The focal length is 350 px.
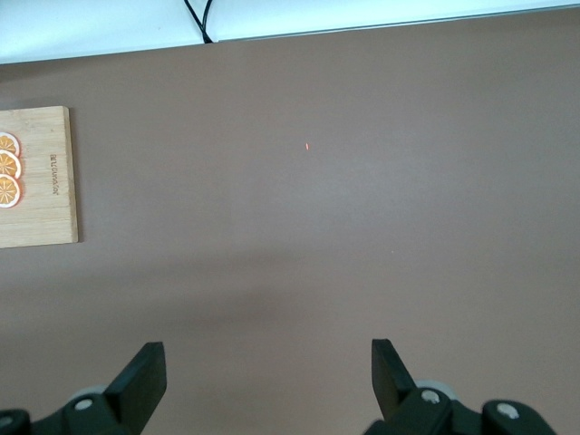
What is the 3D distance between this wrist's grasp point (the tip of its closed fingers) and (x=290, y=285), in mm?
445

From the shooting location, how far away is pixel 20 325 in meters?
0.628

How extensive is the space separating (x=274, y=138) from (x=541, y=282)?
0.515m

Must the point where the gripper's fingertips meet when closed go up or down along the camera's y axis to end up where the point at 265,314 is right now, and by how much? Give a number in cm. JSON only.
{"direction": "down", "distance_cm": 10.5}

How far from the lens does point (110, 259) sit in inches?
24.33

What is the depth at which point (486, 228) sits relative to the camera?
589mm

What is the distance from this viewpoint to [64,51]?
609 millimetres

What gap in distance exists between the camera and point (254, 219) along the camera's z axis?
1.986ft

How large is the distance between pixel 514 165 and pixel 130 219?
26.13 inches

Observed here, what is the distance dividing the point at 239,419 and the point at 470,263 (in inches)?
19.07

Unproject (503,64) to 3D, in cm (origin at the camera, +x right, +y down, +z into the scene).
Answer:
(35.3, -25.8, 58.1)

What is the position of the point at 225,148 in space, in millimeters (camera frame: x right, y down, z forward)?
(-116, -122, 604)

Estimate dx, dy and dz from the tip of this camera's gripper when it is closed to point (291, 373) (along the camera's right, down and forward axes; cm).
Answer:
(0.9, 21.0, 44.5)

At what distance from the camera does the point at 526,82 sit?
580 millimetres

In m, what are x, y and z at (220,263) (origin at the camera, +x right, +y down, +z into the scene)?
(-0.124, 0.077, 0.610)

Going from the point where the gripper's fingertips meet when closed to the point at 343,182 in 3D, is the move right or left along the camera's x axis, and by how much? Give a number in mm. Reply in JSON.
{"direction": "right", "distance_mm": 97}

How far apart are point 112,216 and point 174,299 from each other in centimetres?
18.3

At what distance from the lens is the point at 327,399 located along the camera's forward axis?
607 millimetres

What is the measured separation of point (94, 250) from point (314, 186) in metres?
0.404

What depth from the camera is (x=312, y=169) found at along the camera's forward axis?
59.9 cm

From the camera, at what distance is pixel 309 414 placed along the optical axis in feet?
1.999

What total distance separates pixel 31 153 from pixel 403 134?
2.105 ft

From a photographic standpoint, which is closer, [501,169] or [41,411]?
[501,169]
